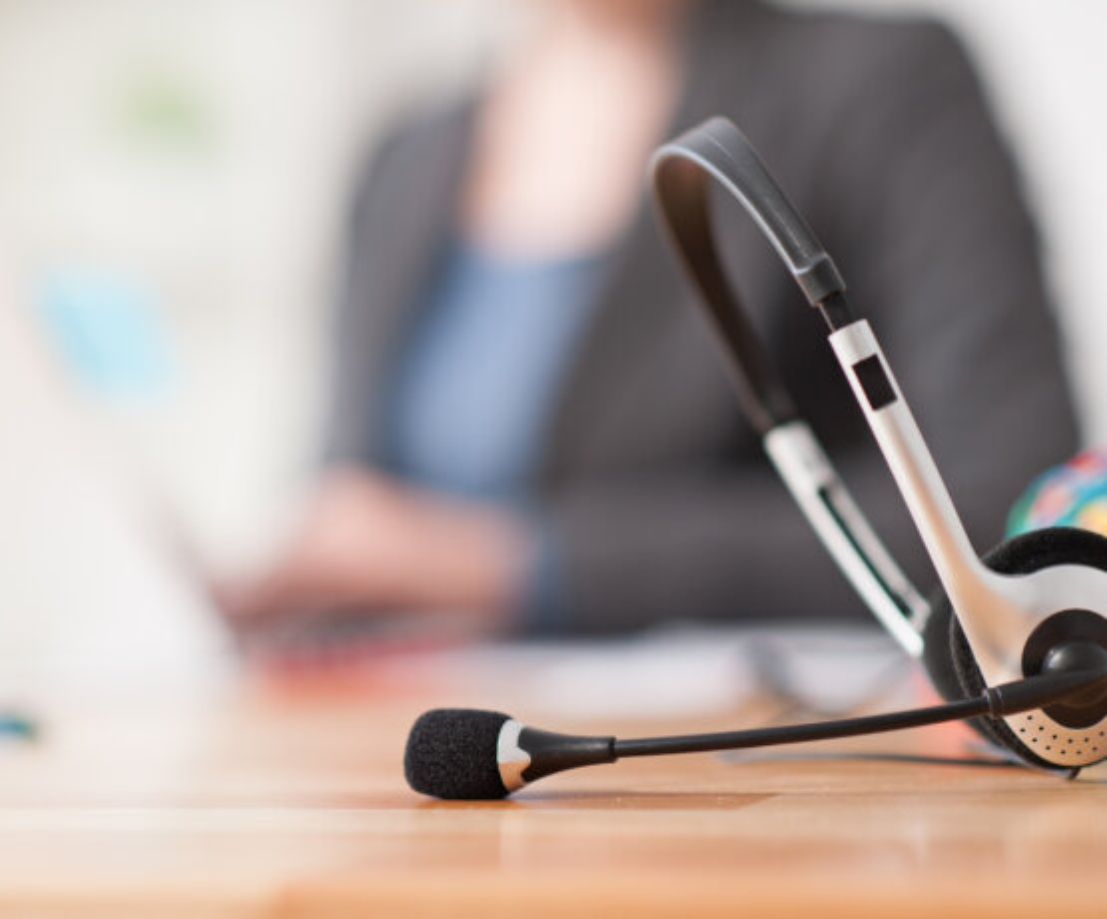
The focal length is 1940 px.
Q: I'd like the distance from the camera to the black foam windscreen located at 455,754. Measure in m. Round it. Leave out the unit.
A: 0.46
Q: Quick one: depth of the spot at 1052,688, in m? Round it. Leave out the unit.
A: 0.46
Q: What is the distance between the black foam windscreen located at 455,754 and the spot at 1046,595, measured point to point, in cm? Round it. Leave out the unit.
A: 15
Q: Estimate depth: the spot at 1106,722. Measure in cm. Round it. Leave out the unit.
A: 46
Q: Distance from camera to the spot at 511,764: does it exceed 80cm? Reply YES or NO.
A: NO
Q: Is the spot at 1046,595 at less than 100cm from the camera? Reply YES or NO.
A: YES
